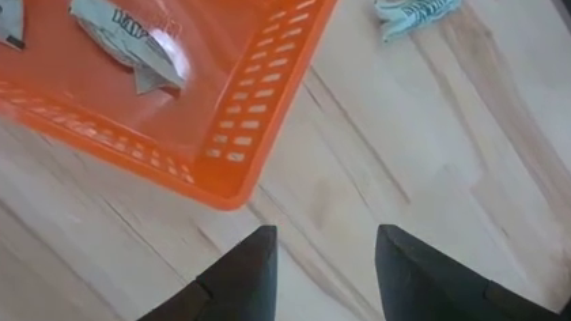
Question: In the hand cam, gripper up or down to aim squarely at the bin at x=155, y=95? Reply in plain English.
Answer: For the jaws to point directly at the bin at x=155, y=95, the camera frame direction is up.

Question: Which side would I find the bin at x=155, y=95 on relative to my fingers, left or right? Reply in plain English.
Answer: Compared with the jaws, the bin at x=155, y=95 is off to the left.

